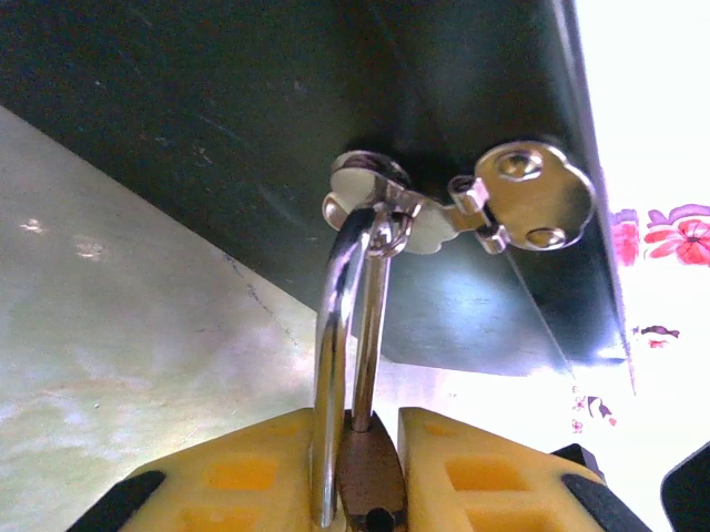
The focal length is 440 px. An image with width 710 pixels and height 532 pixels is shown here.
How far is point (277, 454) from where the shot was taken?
70 mm

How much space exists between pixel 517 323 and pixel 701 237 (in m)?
0.61

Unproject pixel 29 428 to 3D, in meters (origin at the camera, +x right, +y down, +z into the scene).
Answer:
(-0.057, 0.029, 0.076)

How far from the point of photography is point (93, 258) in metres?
0.09

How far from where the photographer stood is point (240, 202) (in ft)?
0.28

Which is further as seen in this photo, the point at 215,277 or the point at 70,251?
the point at 215,277

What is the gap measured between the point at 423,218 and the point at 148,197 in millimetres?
61

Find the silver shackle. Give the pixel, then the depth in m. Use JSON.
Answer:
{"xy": [338, 333], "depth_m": 0.060}

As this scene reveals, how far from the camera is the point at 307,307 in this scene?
13.7 cm

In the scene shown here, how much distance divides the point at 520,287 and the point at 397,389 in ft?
0.35

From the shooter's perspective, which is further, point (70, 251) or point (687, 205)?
point (687, 205)

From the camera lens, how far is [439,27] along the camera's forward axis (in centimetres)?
4.1

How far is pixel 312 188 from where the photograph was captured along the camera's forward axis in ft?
0.24

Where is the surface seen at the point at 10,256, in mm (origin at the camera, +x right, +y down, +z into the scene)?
(-59, -2, 74)

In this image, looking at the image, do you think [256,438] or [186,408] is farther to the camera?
[186,408]

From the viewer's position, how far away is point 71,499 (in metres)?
0.08

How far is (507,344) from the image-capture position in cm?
13.0

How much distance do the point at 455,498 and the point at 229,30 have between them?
64mm
